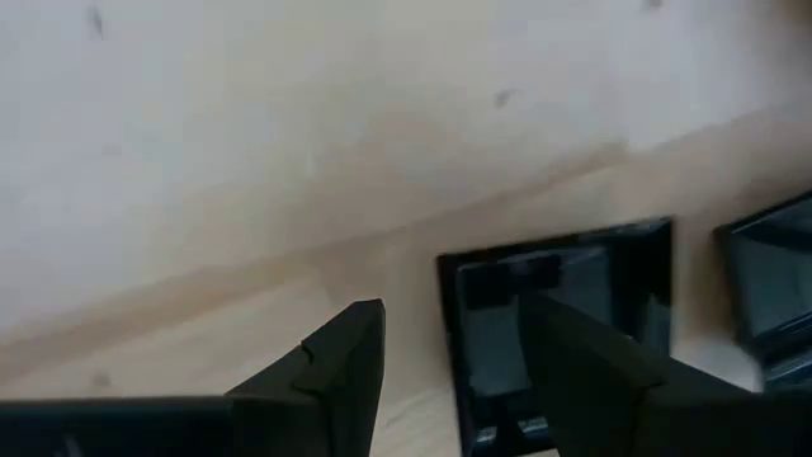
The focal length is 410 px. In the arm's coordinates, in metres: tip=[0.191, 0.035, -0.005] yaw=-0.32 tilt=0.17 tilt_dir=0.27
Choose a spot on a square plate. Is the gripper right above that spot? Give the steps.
Square plate: pixel (492, 343)
Going straight down, the gripper lands at: (442, 295)
Offset right in the picture ≈ 0.015 m
Offset up in the picture ≈ -0.016 m
Picture right, in the arm's axes = (cos(yaw), sin(yaw)) = (cos(-0.32), sin(-0.32)) = (0.949, -0.315)
Picture up, in the arm's axes = (-sin(yaw), cos(yaw)) = (0.315, 0.949)
Move = offset right × picture right + offset up × picture up = 0.015 × (0.949, -0.315) + (-0.016) × (0.315, 0.949) = (0.009, -0.020) m
New position = tip + move = (0.191, 0.035) + (0.009, -0.020) = (0.200, 0.015) m
Distance to move = √(0.009² + (-0.020)²) = 0.022 m
Lined up (within 0.02 m)? 0.022 ≥ 0.02, so no
